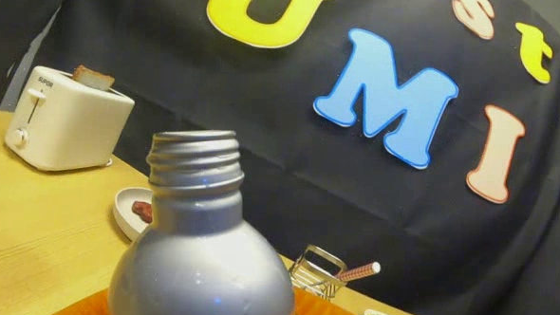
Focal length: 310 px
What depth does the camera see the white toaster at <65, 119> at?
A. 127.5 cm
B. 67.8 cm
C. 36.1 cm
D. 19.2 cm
C
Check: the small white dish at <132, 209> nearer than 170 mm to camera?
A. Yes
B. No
B
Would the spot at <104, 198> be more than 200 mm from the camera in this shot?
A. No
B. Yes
B
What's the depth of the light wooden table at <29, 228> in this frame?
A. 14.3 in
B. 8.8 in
B
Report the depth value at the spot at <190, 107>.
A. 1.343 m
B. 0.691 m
B
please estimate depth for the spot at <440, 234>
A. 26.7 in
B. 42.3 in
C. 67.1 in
A
